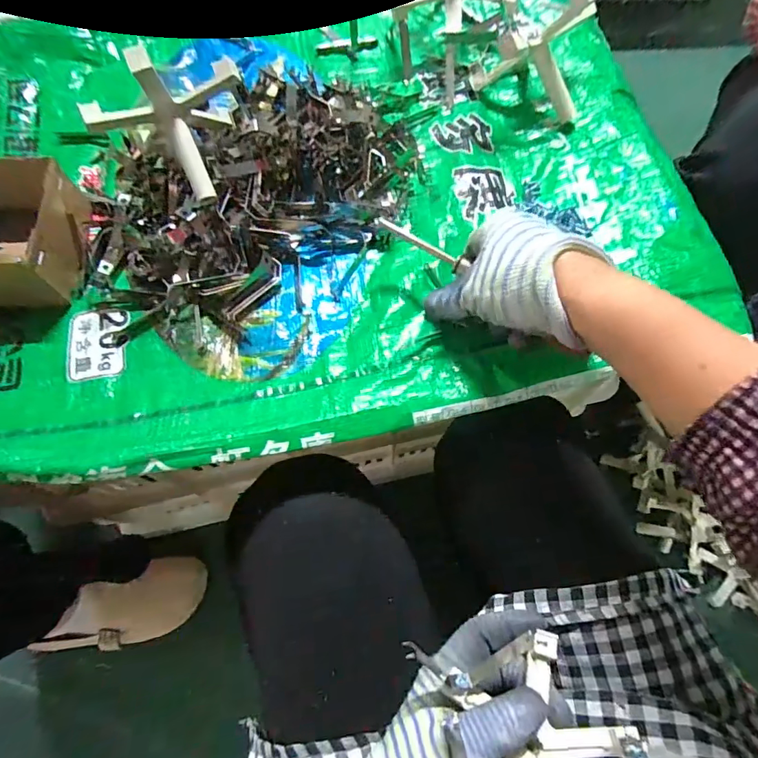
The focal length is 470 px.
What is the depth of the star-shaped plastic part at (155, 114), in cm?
33.3
